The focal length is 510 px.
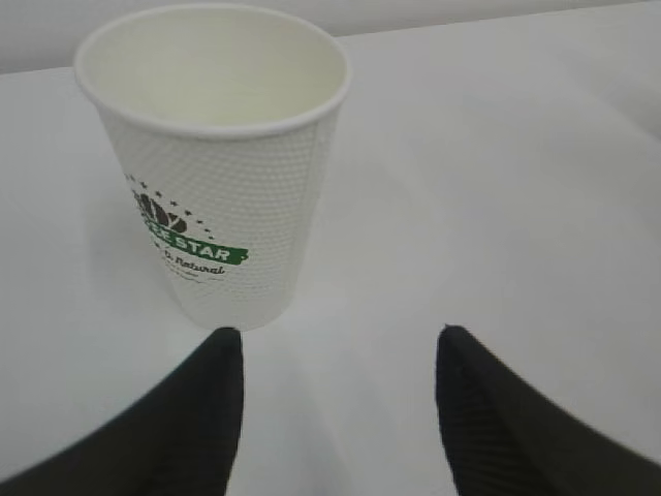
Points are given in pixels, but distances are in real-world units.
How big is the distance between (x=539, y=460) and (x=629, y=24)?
60.1cm

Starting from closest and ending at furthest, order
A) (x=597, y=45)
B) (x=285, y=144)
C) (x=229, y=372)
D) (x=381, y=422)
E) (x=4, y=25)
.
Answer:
(x=229, y=372)
(x=285, y=144)
(x=381, y=422)
(x=4, y=25)
(x=597, y=45)

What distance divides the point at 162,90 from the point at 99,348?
4.36 inches

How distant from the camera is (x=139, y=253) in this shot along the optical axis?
0.256 metres

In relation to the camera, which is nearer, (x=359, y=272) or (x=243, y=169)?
(x=243, y=169)

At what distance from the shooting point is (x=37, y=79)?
0.363 m

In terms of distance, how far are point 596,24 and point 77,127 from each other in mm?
502

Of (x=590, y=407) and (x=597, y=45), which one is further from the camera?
(x=597, y=45)

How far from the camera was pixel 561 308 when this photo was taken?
0.834 ft

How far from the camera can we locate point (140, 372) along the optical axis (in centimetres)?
21.0

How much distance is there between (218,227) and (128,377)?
8.4 cm

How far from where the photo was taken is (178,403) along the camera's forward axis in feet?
0.275

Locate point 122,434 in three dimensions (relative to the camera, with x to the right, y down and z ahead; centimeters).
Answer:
(-3.0, 3.0, 7.5)

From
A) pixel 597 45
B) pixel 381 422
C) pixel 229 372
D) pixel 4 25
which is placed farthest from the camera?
pixel 597 45

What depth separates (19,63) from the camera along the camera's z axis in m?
0.380

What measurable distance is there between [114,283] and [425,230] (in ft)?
0.537

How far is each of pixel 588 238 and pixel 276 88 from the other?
0.659 feet

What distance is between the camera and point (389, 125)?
0.361 meters

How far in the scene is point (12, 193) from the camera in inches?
10.93

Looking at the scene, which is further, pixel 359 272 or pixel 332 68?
pixel 359 272

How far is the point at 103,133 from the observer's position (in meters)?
0.323

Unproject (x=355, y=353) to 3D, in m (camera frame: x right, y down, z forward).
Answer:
(0.011, 0.054, 0.225)

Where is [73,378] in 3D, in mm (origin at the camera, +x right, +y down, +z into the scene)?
(-103, 59, 205)
